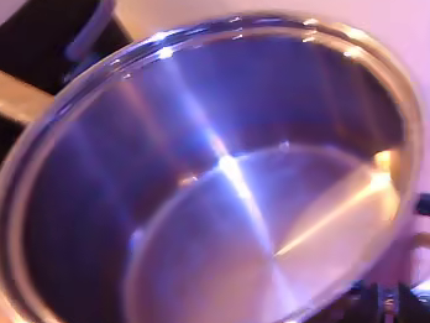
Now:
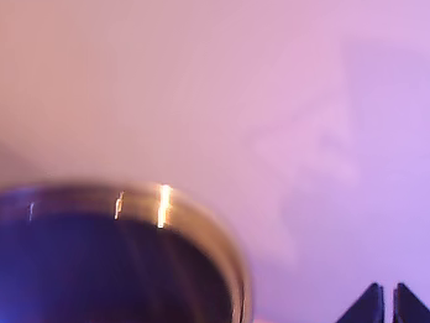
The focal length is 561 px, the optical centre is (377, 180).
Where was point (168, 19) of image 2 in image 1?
out of view
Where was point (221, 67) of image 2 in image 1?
out of view
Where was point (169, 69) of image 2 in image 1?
out of view
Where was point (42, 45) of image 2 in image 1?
out of view
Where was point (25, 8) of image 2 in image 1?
out of view
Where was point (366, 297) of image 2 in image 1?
on the gripper
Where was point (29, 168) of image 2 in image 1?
out of view
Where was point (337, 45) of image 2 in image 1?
out of view
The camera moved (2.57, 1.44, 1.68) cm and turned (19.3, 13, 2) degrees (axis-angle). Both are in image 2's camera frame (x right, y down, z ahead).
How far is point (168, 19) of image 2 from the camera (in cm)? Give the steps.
Same point in image 1: out of view, so can't triangulate
Depth by eye: about 41.2 cm
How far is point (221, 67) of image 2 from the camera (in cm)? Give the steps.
Same point in image 1: out of view, so can't triangulate
Depth by eye: about 42.1 cm
